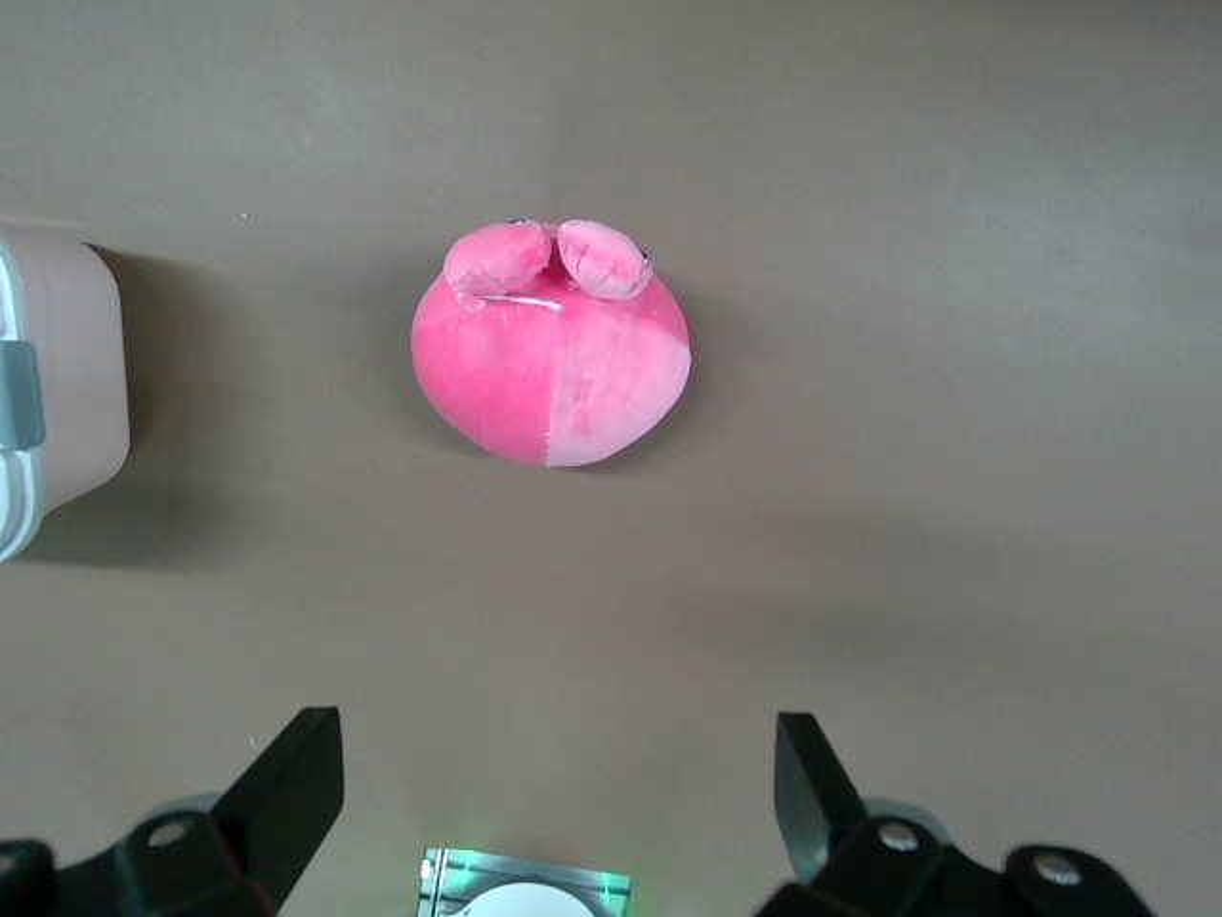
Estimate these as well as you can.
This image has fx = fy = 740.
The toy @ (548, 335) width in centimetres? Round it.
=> 18 centimeters
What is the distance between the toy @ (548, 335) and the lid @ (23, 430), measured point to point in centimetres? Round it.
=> 32 centimeters
